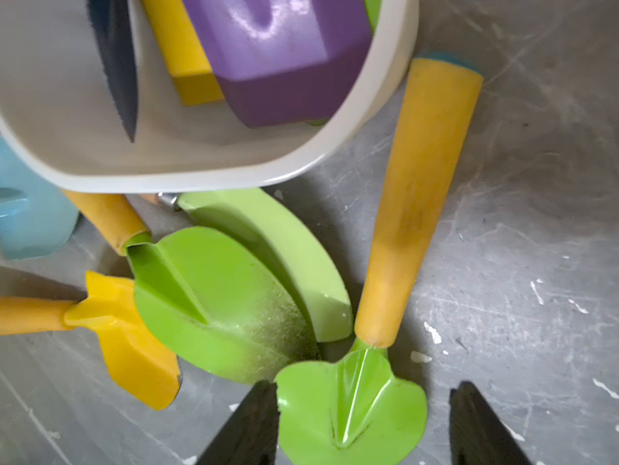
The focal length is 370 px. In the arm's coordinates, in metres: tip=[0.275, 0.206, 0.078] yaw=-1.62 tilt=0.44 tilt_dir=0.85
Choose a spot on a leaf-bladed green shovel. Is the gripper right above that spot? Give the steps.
Leaf-bladed green shovel: at (410, 202)
Spot straight below the gripper: (403, 310)
Offset right in the image ≈ 0.002 m
Offset up in the image ≈ 0.040 m
Image right, in the arm's axes = (cos(yaw), sin(yaw)) = (cos(-1.62), sin(-1.62)) = (-0.049, -0.999)
Image up, in the arm's axes = (-sin(yaw), cos(yaw)) = (0.999, -0.049)
Move = offset right × image right + offset up × image up = 0.002 × (-0.049, -0.999) + 0.040 × (0.999, -0.049) = (0.040, -0.004) m
Target = tip + move = (0.275, 0.206) + (0.040, -0.004) = (0.315, 0.202) m
Length of the move = √(0.040² + (-0.004)²) = 0.040 m
Lined up (within 0.02 m)? 0.040 ≥ 0.02, so no
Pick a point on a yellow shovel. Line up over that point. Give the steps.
Yellow shovel: at (119, 332)
Spot straight below the gripper: (403, 310)
Offset right in the image ≈ -0.184 m
Offset up in the image ≈ -0.057 m
Image right, in the arm's axes = (cos(yaw), sin(yaw)) = (cos(-1.62), sin(-1.62)) = (-0.049, -0.999)
Image up, in the arm's axes = (-sin(yaw), cos(yaw)) = (0.999, -0.049)
Move = offset right × image right + offset up × image up = -0.184 × (-0.049, -0.999) + (-0.057) × (0.999, -0.049) = (-0.048, 0.187) m
Target = tip + move = (0.275, 0.206) + (-0.048, 0.187) = (0.227, 0.393) m
Length of the move = √((-0.048)² + 0.187²) = 0.193 m
Lined up already (within 0.02 m)? 0.193 ≥ 0.02, so no
